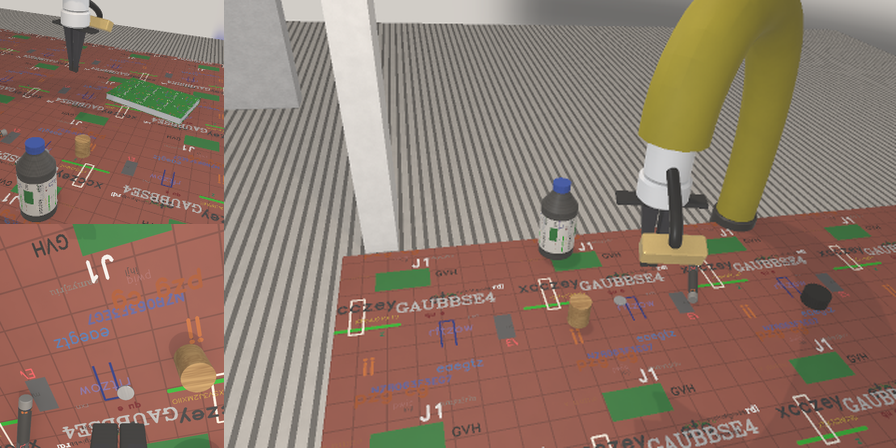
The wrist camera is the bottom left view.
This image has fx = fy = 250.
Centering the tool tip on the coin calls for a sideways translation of 8 mm right.
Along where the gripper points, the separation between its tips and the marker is 153 mm.
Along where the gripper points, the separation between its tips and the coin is 163 mm.
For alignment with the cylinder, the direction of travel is right.
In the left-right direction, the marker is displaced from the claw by 115 mm left.
